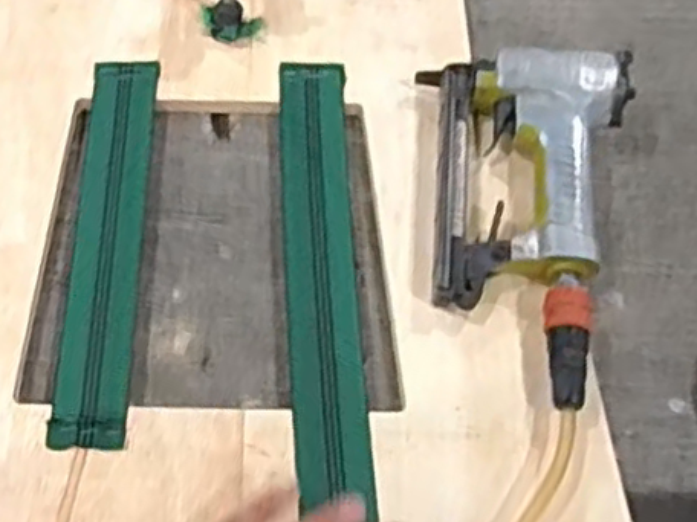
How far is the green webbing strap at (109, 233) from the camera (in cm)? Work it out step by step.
Opposite edges: (124, 62), (85, 447)
Actual span: about 25.9 cm
Span in pixels = sqrt((124 - 85)^2 + (447 - 62)^2) = 387 px
Focal length: about 930 px
Distance = focal length * actual span / span in pixels = 930 * 25.9 / 387 = 62.2 cm
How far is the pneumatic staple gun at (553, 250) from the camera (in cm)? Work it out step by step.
Opposite edges: (573, 49), (557, 411)
Actual span: about 23.6 cm
Span in pixels = sqrt((573 - 557)^2 + (411 - 49)^2) = 362 px
Distance = focal length * actual span / span in pixels = 930 * 23.6 / 362 = 60.6 cm
